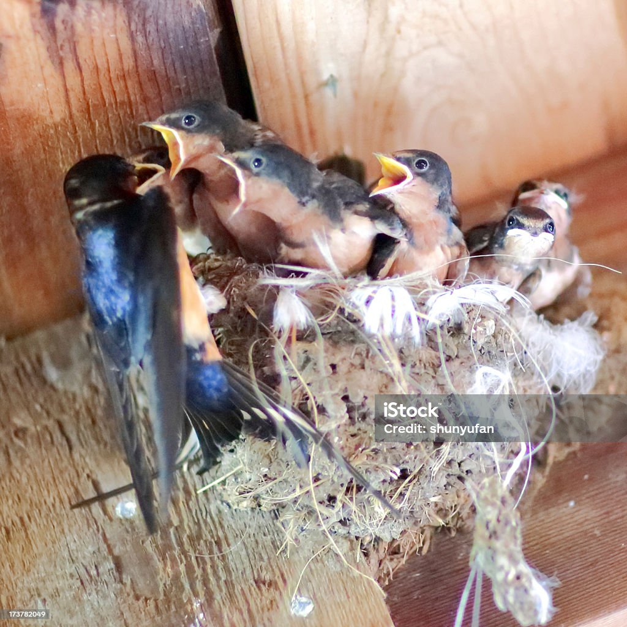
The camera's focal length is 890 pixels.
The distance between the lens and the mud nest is 307 mm.
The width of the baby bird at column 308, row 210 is 41 mm.
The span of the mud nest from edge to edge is 130 mm.
